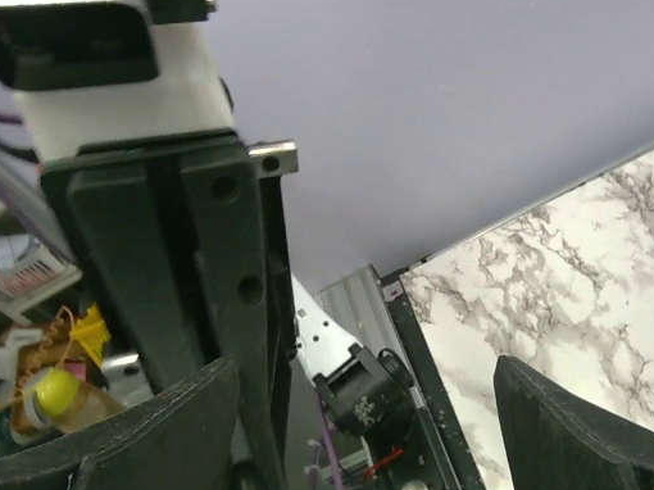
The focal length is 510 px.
Operator: How much is the width of the yellow cap at <57, 389>? A rough figure will do. Write numbers in words.
Robot: five centimetres
Operator: At what distance from the camera does the yellow cap at <57, 389> appear? A rough figure will do. Write numbers in words.
Robot: sixty-five centimetres
